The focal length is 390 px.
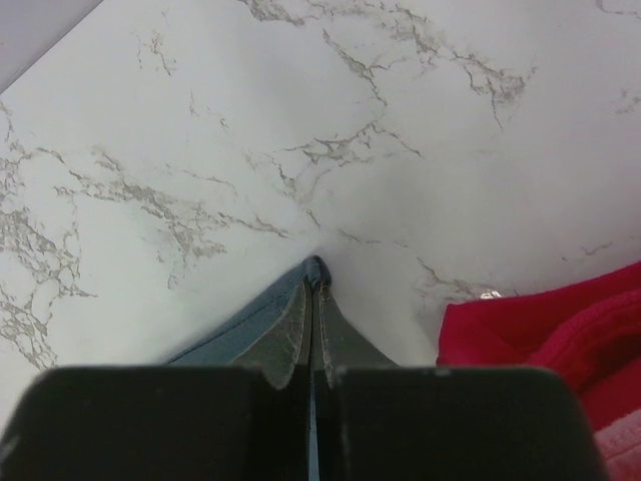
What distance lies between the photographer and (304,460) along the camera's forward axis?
69mm

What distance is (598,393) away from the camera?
102 mm

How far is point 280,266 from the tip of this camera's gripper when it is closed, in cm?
2.0

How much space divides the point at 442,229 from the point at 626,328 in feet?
0.200

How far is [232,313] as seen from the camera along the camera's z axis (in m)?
0.165

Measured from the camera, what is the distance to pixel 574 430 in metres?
0.031

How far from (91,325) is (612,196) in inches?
8.65

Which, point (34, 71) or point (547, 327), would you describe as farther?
point (34, 71)

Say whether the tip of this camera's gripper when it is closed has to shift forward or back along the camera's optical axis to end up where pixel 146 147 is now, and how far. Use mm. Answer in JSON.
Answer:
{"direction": "forward", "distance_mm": 23}

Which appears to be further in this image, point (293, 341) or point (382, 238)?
point (382, 238)

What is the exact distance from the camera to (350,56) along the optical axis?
5.80 inches

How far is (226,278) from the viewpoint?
0.165 m

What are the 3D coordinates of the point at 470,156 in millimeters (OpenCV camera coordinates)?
(54, -30, 139)

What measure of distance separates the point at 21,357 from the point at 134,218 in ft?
0.327

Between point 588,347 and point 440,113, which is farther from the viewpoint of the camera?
point 440,113

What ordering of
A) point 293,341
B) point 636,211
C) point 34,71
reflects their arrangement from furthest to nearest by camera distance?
point 34,71 → point 636,211 → point 293,341

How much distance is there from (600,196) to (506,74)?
5.2 cm

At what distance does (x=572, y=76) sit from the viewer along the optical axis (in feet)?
0.424

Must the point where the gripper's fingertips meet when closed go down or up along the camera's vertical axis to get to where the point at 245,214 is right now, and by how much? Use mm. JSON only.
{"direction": "up", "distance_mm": 32}

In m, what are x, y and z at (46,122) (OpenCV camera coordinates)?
(-0.130, -0.057, 0.186)

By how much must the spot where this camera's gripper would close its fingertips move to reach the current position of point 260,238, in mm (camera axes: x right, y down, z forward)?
(-22, -22, 11)

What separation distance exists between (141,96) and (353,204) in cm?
10.6

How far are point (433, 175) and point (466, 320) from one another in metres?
0.052

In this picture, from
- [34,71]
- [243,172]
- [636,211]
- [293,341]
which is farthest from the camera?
[34,71]

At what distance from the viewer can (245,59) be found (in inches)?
6.23

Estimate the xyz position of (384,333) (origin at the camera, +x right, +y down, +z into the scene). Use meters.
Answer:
(0.025, 0.035, 0.149)

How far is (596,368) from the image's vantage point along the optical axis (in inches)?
4.42
